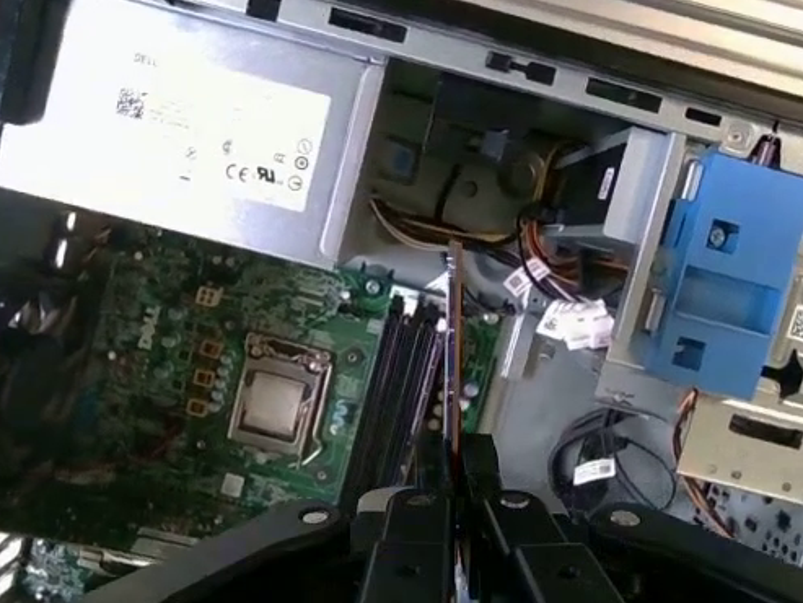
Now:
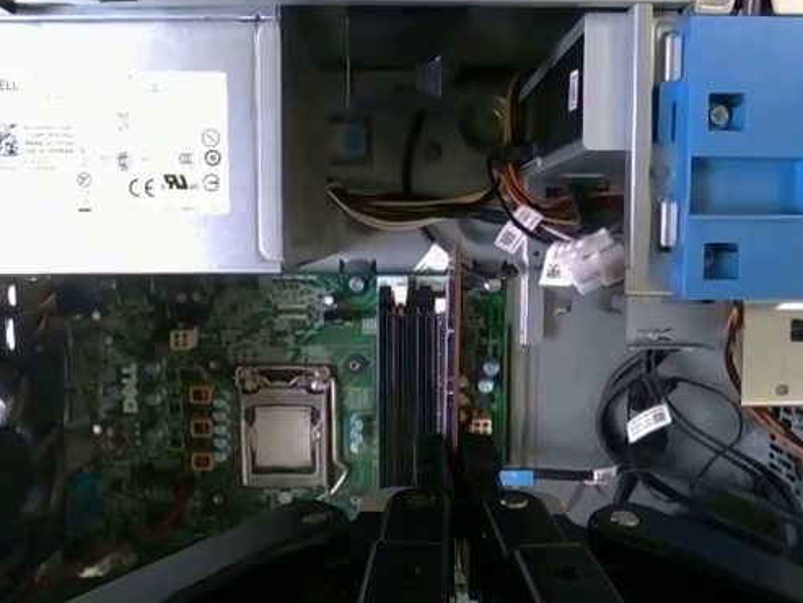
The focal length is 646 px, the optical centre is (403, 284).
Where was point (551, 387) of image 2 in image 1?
[518, 419]
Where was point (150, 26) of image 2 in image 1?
[278, 44]
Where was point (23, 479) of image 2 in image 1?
[50, 385]
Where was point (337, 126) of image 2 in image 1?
[391, 144]
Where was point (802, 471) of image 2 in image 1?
hidden
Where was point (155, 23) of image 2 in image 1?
[283, 42]
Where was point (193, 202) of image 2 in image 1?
[275, 195]
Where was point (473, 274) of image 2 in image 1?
[476, 304]
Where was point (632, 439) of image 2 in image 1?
[577, 482]
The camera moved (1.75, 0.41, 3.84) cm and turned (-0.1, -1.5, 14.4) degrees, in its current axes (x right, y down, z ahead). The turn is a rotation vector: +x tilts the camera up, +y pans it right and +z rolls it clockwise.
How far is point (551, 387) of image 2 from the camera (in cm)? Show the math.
In image 1: (518, 419)
Lens distortion: small
With the camera's turn undone = (518, 419) rotated by (0.1, 1.5, -14.4) degrees = (565, 383)
Parallax in x = 565 - 551 = 14 px
Pixels from centre = 565 - 403 = 162 px
Depth = (focal length × move right - pixels from centre × move ahead) / parallax = (646 × 1.75 - 162 × 3.84) / 14 = (1130.5 - 622.08) / 14 = 508.42 / 14 = 36.3 cm
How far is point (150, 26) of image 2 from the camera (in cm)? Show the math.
In image 1: (278, 44)
Lens distortion: small
With the camera's turn undone = (278, 44) rotated by (0.1, 1.5, -14.4) degrees = (240, 80)
Parallax in x = 240 - 150 = 90 px
Pixels from centre = 240 - 403 = -163 px
Depth = (focal length × move right - pixels from centre × move ahead) / parallax = (646 × 1.75 - (-163) × 3.84) / 90 = (1130.5 - (-625.92)) / 90 = 1756.42 / 90 = 19.5 cm
